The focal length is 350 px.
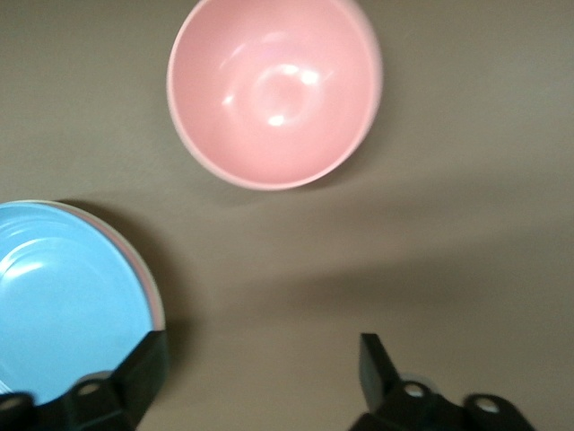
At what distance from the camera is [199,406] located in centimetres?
30.7

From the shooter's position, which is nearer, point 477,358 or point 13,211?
point 13,211

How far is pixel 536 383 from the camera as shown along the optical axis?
28.6cm

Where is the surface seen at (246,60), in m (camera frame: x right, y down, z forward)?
(-0.032, -0.115, 0.254)

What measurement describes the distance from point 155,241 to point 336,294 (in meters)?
0.158

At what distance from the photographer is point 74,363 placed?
297 millimetres

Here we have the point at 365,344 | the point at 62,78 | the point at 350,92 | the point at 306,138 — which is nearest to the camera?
the point at 365,344

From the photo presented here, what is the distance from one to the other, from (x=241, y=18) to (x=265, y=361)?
0.268m

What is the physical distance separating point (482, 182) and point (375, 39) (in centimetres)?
13.8

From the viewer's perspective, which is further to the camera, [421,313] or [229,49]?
[421,313]

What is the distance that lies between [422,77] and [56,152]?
305 millimetres

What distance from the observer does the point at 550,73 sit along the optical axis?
0.259m

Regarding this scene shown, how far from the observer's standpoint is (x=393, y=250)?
0.922 feet

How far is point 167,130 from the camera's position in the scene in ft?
0.924

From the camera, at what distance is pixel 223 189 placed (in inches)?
11.20

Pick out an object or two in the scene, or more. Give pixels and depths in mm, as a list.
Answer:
- blue plate [63,296]: 294 mm

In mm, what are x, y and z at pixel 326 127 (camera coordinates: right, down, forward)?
(28, -66, 255)

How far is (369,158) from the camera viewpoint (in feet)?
0.901
